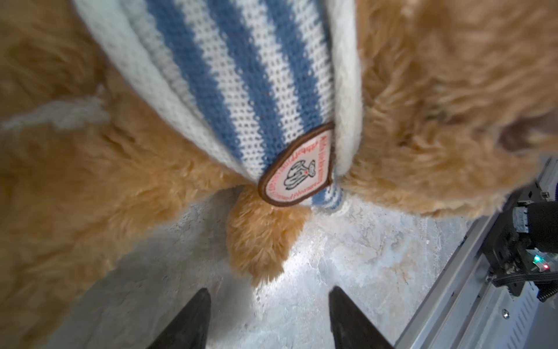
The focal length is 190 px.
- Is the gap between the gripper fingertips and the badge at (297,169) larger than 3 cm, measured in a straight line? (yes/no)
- Yes
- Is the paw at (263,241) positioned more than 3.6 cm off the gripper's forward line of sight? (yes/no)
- No
